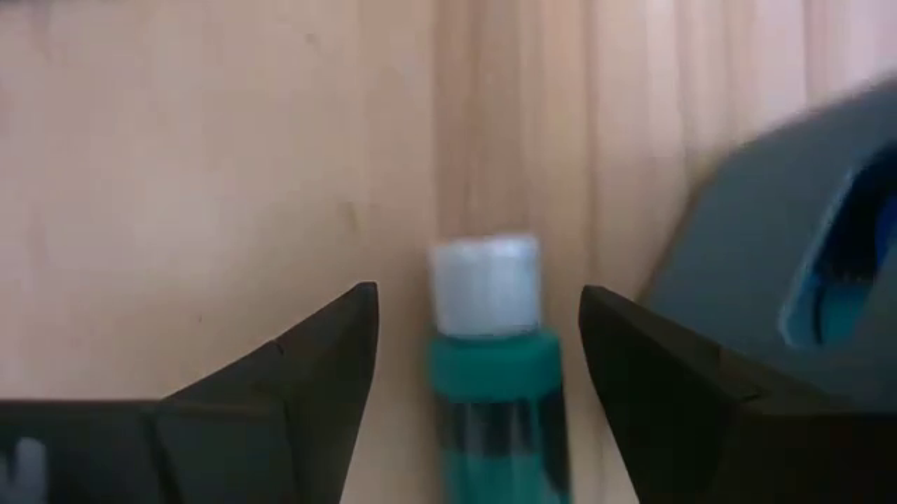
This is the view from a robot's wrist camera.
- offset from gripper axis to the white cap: Left: 2 mm, up: 16 mm
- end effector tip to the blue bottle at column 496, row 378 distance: 13 mm
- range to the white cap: 104 mm
